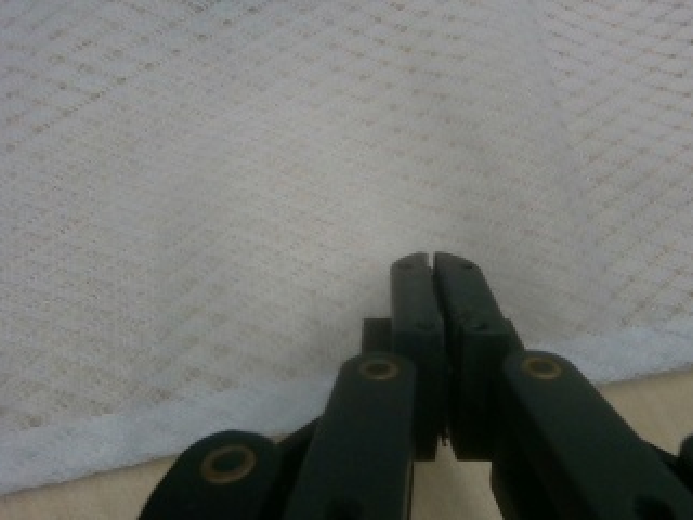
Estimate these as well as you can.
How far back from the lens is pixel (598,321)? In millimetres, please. 115
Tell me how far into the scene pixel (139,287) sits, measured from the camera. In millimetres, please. 118
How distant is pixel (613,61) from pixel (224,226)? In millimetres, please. 124
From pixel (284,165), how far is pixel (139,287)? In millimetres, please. 47
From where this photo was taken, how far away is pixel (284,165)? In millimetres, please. 127
